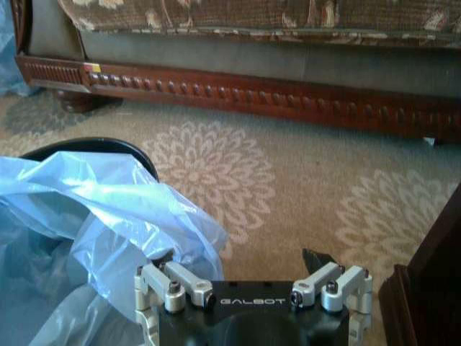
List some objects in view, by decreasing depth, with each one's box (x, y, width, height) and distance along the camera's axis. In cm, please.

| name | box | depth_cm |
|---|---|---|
| dark wooden furniture | [12, 0, 449, 141] | 60.3 |
| brown wooden sofa | [11, 0, 450, 141] | 56.7 |
| dark wooden furniture | [379, 185, 82, 161] | 34.9 |

